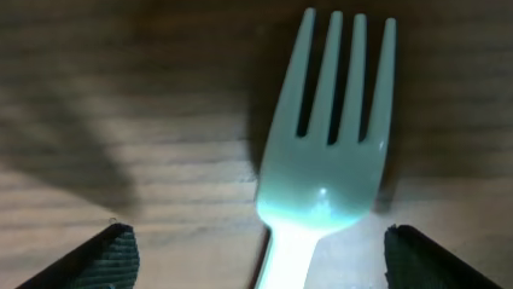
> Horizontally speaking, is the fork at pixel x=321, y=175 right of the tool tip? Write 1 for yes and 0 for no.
1
